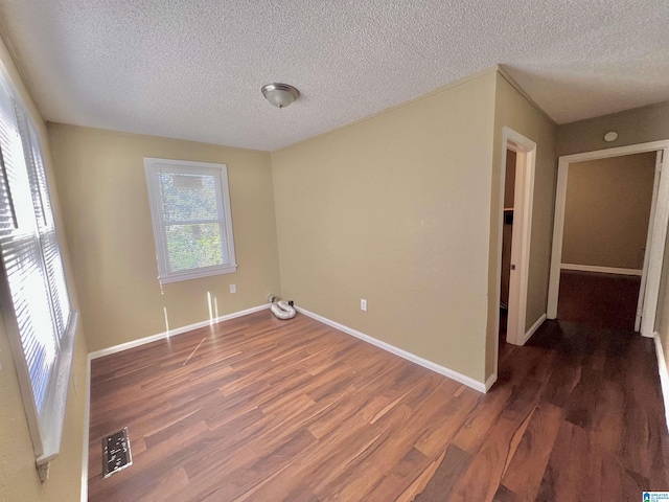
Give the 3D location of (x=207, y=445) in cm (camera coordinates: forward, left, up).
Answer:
(170, 82, -125)

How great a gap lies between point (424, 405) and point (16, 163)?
9.28 feet

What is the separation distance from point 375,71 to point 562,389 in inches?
110

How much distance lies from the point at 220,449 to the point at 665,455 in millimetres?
2606

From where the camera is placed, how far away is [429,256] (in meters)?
2.30

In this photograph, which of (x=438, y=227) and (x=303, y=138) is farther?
(x=303, y=138)

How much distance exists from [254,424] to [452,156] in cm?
247

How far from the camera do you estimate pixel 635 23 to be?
1373mm

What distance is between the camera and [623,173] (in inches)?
198

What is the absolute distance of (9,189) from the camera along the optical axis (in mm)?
1063

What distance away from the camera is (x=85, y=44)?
1.41m

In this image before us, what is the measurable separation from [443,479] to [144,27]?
2.82 m

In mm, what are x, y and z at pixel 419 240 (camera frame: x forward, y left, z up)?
(2346, -758, 98)

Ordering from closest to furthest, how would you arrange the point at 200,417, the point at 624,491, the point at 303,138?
the point at 624,491 → the point at 200,417 → the point at 303,138

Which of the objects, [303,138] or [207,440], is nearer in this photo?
[207,440]

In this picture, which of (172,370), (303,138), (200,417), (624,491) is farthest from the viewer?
(303,138)

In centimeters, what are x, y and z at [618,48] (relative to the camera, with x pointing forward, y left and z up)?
(159, -171, 122)

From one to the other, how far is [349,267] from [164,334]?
2403 millimetres

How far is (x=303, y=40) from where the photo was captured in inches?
57.4

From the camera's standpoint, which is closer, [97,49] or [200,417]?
[97,49]

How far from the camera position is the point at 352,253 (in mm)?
2996

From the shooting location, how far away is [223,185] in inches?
140

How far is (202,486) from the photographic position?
4.73 feet
